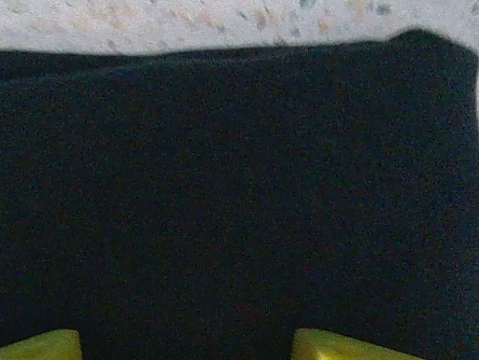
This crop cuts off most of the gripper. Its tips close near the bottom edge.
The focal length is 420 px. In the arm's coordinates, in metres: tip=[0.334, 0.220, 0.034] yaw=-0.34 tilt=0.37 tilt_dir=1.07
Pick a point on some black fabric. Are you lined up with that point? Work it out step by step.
Black fabric: pixel (192, 206)
Where the gripper would land: (183, 330)
Gap right in the picture ≈ 0.003 m
Gap up in the picture ≈ 0.031 m
Picture right, in the arm's axes = (cos(yaw), sin(yaw)) = (cos(-0.34), sin(-0.34)) = (0.943, -0.333)
Picture up, in the arm's axes = (-sin(yaw), cos(yaw)) = (0.333, 0.943)
Move = gap right × picture right + gap up × picture up = 0.003 × (0.943, -0.333) + 0.031 × (0.333, 0.943) = (0.013, 0.028) m
Target = tip + move = (0.334, 0.220) + (0.013, 0.028) = (0.347, 0.248) m
Distance to move = √(0.013² + 0.028²) = 0.031 m
Lined up (within 0.02 m)? 0.031 ≥ 0.02, so no
